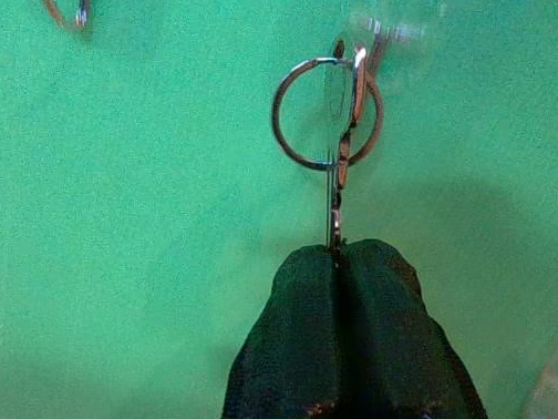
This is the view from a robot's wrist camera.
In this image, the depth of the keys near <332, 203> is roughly 4.5 inches.
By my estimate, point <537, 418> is 4.6 inches from the camera.
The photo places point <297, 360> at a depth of 2.5 inches.
